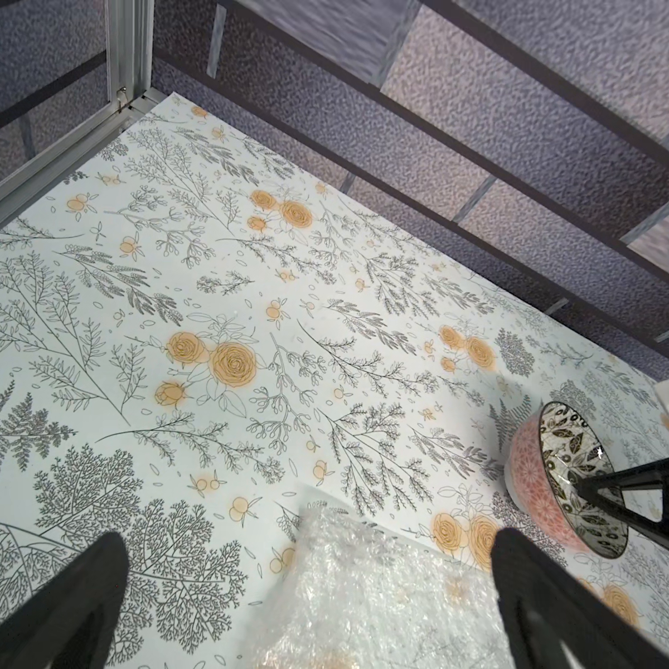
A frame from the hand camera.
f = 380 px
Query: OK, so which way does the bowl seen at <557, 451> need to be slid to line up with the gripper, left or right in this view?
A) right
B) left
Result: B
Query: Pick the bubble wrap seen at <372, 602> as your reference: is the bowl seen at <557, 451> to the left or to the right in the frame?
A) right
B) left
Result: A
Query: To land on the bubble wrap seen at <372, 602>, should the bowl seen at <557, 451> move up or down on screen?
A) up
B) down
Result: B
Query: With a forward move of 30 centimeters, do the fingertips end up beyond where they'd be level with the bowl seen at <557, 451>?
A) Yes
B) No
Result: A
